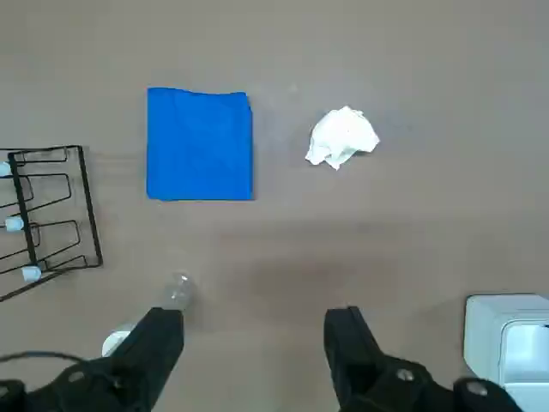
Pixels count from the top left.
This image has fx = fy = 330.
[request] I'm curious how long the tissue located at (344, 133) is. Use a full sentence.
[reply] In real life, the tissue located at (344, 133) is about 4.8 in long.
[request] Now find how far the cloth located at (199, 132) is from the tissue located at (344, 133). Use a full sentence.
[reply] The direct distance between the tissue located at (344, 133) and the cloth located at (199, 132) works out to 9.6 in.
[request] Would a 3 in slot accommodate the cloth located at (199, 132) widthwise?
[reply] No.
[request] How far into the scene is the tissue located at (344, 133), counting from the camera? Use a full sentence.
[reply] The distance between the lens and the tissue located at (344, 133) is 21.7 in.
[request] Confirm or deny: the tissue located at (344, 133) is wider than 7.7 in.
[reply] No.
